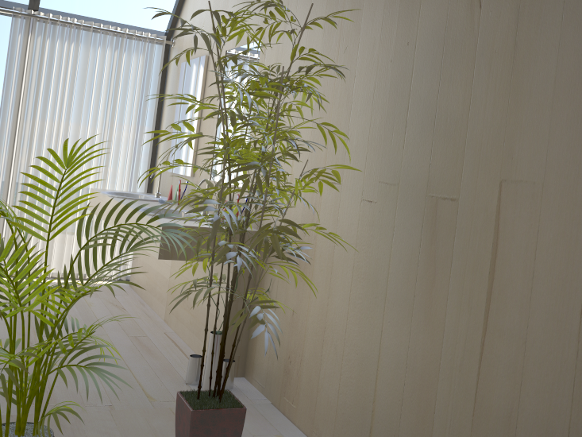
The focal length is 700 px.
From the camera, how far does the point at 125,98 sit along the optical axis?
5821 mm

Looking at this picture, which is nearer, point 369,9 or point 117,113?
point 369,9

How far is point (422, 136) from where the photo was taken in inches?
96.7

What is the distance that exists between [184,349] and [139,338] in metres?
0.31

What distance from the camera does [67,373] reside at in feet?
11.8

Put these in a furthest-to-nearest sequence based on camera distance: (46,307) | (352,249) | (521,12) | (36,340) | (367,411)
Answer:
(36,340), (352,249), (367,411), (46,307), (521,12)

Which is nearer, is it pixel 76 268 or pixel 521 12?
pixel 521 12

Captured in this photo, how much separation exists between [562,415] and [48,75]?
16.0 feet

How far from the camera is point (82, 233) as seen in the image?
582 cm

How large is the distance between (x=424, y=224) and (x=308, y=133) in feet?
3.54

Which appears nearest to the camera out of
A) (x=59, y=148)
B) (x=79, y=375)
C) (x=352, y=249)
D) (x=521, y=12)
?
(x=521, y=12)

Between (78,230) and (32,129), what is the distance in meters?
3.62

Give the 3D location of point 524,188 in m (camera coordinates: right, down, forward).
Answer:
(0.67, -0.08, 1.97)

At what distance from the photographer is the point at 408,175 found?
2524 millimetres

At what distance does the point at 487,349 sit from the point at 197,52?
3.78 metres

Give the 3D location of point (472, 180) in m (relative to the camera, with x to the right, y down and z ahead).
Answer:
(0.57, -0.12, 2.19)

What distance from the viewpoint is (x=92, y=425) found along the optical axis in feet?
9.76

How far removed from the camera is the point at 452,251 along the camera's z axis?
2262 mm

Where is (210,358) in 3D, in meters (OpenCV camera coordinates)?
(-0.39, 0.67, 3.48)

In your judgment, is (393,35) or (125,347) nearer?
(393,35)

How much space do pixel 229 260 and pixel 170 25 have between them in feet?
12.9

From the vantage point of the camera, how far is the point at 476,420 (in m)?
2.11

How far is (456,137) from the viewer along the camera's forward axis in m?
2.28
